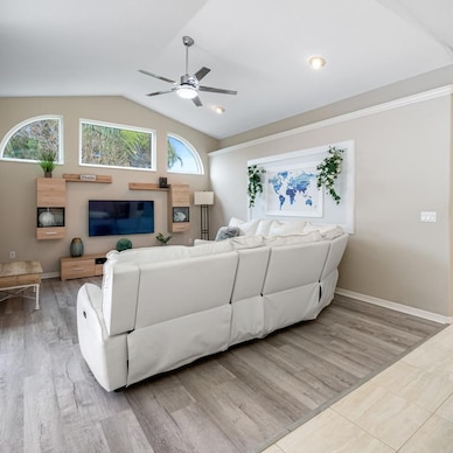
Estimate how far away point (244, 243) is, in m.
2.676
